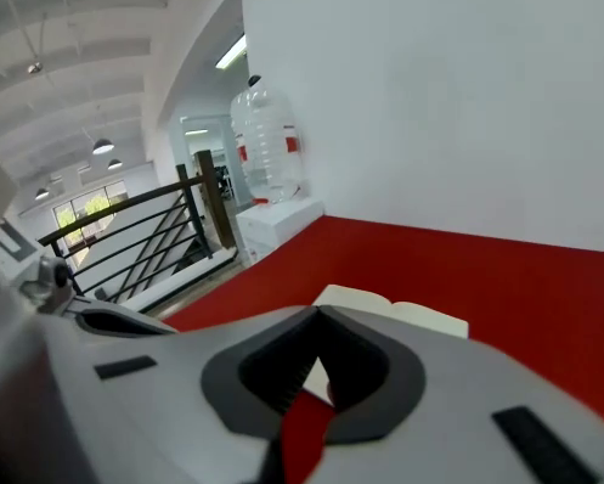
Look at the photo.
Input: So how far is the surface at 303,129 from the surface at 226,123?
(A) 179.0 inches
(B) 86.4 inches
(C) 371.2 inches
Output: (A) 179.0 inches
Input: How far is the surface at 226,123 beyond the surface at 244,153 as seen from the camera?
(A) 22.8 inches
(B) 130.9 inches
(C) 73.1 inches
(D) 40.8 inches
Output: (B) 130.9 inches
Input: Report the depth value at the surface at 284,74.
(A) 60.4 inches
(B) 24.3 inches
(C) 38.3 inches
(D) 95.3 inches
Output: (B) 24.3 inches
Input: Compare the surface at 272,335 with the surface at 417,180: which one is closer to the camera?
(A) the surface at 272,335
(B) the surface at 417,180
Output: (A) the surface at 272,335
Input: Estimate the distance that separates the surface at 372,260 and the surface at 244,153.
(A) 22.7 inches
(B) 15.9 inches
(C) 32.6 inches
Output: (A) 22.7 inches
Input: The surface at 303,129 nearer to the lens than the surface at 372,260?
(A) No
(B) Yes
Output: (A) No
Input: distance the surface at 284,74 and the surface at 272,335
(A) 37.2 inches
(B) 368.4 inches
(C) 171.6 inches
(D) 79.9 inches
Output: (A) 37.2 inches
